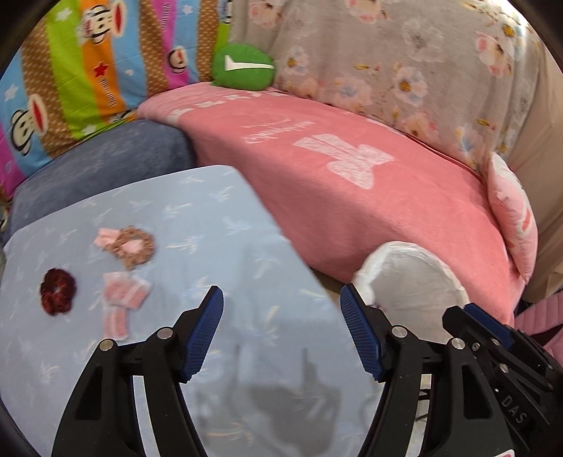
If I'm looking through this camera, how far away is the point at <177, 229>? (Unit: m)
Roughly 0.323 metres.
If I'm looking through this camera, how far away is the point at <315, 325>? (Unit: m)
Roughly 0.250 metres.
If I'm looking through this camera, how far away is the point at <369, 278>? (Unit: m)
Roughly 0.289 metres.
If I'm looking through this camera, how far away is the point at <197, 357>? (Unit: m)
Roughly 0.073 metres.
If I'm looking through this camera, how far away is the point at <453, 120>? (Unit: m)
Roughly 0.587 metres.
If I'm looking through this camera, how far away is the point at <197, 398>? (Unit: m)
Roughly 0.169 metres.
